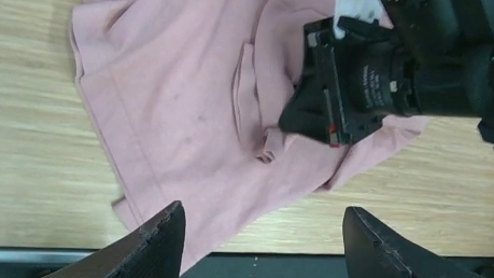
(1) What side-to-side motion aligns the claw with the cloth at pixel 187,42? Report lengths in meters. Reply in plain English.
Solution: Maybe 0.075 meters left.
(2) Would the hand remain short of the cloth at pixel 187,42 following a 0.4 meters forward move along its axis? Yes or no?
Solution: no
